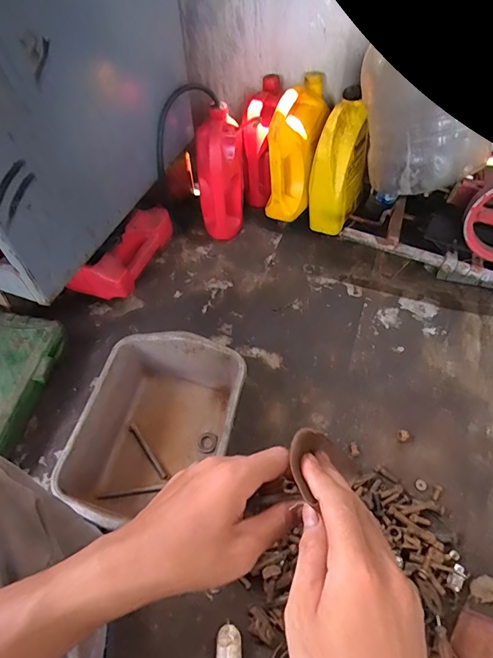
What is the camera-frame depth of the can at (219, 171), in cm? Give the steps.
Edges: (222, 102), (227, 240)
Actual size across the line of sight: about 36.3 cm
Size in the image = sqrt((227 - 222)^2 + (240 - 102)^2) = 138 px
Focal length: about 410 px
Depth = focal length * actual size / size in the image = 410 * 36.3 / 138 = 107.8 cm
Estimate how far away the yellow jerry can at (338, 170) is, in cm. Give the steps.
Edges: (351, 85), (327, 235)
Actual size across the line of sight: about 39.2 cm
Size in the image = sqrt((351 - 327)^2 + (235 - 85)^2) = 152 px
Depth = focal length * actual size / size in the image = 410 * 39.2 / 152 = 105.7 cm
